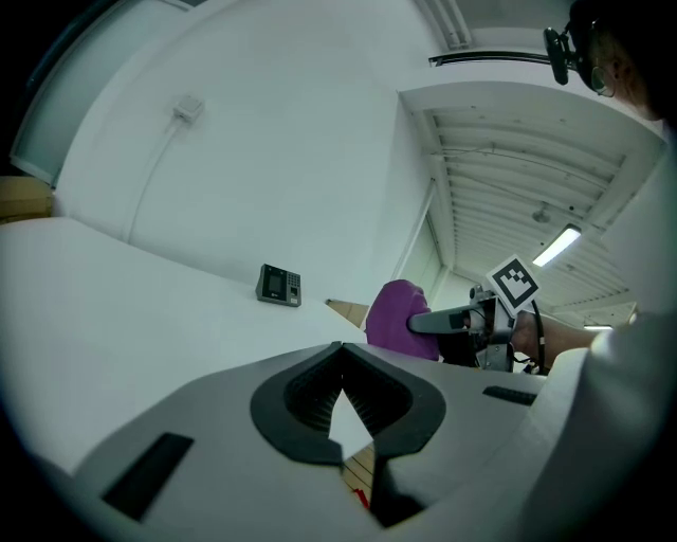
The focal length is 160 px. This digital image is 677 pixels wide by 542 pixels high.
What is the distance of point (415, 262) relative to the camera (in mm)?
2703

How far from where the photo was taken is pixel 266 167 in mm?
563

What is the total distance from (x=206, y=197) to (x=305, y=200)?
17.18 inches

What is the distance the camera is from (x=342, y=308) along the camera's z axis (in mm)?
1270

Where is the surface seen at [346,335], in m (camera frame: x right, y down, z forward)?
(0.024, 0.235, 0.545)

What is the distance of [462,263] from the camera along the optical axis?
4.434 meters

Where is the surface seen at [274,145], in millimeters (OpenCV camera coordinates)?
(-274, -522, 546)

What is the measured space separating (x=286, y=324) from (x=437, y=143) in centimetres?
214.9

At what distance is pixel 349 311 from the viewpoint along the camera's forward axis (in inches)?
53.86

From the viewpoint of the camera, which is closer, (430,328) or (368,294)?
(430,328)

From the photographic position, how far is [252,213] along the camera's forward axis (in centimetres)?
59.4

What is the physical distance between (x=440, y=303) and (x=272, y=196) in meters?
6.026

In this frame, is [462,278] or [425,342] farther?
[462,278]

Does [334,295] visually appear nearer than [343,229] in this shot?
No

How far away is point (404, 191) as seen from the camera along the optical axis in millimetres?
1395

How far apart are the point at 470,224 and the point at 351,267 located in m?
2.933

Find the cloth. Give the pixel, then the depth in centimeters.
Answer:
[397, 319], 23.5 centimeters

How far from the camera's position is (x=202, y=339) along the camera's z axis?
22.0cm
